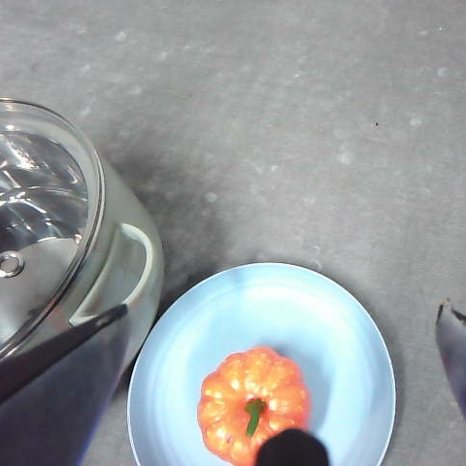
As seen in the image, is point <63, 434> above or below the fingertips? below
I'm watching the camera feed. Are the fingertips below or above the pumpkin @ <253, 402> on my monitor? above
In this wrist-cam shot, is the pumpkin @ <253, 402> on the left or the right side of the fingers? left
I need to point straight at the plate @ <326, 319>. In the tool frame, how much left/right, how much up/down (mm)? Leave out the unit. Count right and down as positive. (35, 129)
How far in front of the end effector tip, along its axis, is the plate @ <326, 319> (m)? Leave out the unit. 0.198
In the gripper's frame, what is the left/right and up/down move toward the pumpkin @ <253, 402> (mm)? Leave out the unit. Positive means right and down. (-20, 136)
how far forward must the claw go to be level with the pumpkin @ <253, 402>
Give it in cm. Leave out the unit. 11.2
